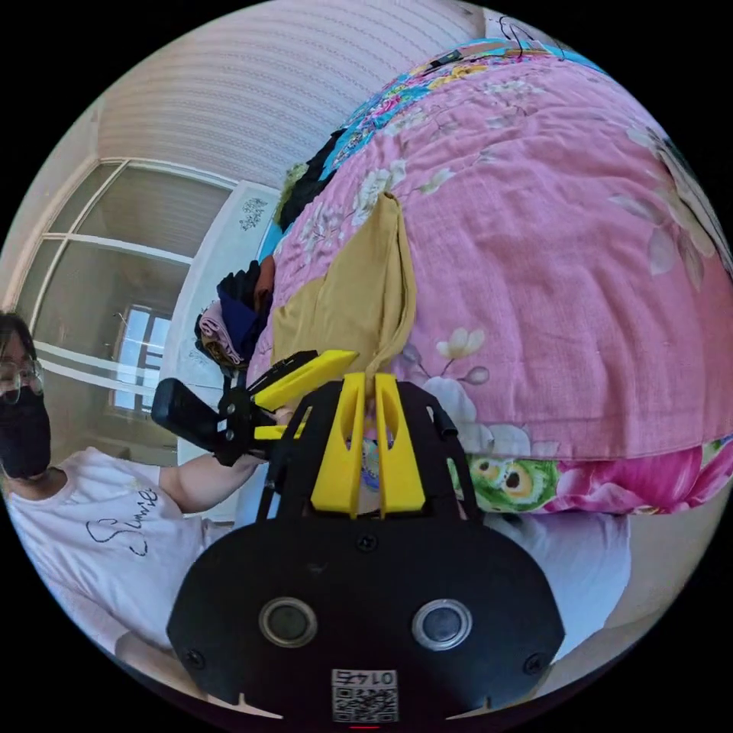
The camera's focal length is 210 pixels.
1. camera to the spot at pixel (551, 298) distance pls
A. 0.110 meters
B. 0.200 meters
A
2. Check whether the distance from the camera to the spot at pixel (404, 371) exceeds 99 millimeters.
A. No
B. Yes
B
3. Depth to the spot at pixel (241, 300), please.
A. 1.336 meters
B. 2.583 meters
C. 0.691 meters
C
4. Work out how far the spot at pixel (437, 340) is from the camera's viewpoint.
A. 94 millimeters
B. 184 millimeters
B
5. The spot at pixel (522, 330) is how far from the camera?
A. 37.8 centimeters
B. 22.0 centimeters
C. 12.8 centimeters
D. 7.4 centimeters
C
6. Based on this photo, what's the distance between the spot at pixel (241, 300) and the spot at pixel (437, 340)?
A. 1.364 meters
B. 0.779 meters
B
